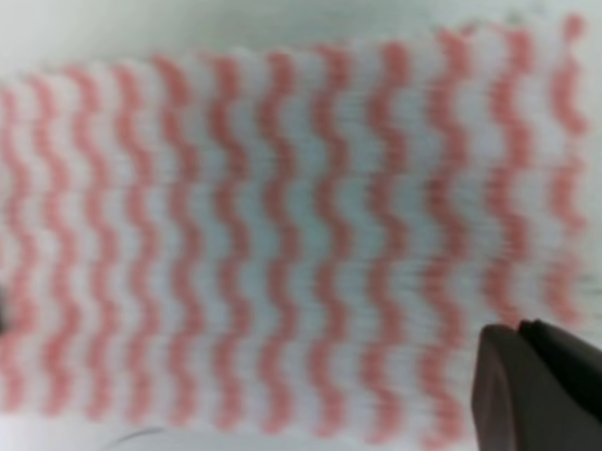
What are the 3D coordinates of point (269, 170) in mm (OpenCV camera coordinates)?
(-8, -14, 151)

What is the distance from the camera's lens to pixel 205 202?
0.157m

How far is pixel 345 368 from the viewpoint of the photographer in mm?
151

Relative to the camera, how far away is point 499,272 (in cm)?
14.0

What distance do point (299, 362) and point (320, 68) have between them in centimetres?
7.5

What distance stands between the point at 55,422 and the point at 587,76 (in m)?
0.172

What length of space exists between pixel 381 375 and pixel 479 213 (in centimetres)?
4.7

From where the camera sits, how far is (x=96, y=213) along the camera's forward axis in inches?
6.53

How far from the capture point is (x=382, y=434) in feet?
0.491

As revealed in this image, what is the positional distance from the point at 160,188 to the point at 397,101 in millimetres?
67

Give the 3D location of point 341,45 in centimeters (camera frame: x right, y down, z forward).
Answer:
(1.0, -4.4, 14.4)

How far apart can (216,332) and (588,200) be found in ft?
0.320

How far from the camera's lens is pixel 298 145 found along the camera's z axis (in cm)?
14.9

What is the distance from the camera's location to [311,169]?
0.149 meters

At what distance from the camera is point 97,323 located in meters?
0.169

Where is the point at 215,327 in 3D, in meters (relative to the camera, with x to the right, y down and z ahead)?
(-0.023, 0.028, 0.159)

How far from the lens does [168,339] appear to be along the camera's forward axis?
0.163 metres

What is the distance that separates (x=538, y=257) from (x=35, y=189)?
5.41 inches
